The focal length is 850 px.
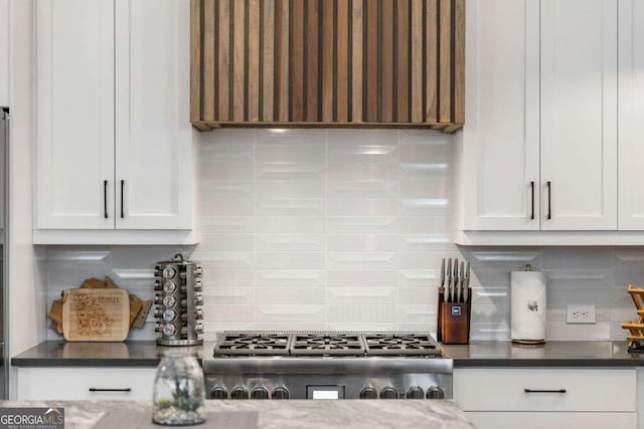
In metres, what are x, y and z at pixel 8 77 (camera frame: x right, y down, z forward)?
(-1.26, -0.55, 3.43)

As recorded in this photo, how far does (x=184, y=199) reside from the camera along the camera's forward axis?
361 centimetres

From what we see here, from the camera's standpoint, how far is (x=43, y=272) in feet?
12.8

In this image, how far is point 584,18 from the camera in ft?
11.8

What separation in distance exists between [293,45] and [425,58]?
1.83 ft

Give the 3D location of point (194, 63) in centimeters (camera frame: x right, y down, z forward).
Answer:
(-53, -63, 354)

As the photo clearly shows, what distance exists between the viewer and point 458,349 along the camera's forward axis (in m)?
3.68

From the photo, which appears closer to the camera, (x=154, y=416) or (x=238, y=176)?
(x=154, y=416)

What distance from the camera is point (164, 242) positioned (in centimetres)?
365

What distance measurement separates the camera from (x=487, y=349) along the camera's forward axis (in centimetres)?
369

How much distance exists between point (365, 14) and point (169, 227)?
1223 mm

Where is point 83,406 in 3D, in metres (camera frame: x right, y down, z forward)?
(-0.62, 0.50, 2.23)

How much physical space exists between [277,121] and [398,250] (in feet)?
2.89

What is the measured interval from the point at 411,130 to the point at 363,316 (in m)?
0.90

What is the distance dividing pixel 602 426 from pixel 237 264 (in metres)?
1.73

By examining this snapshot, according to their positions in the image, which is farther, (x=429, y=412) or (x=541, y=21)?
(x=541, y=21)

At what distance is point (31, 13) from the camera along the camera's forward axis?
3.60m

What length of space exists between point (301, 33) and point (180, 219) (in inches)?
36.8

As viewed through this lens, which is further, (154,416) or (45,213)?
(45,213)

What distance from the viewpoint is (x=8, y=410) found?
2.10 m

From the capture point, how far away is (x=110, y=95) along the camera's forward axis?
11.9 feet
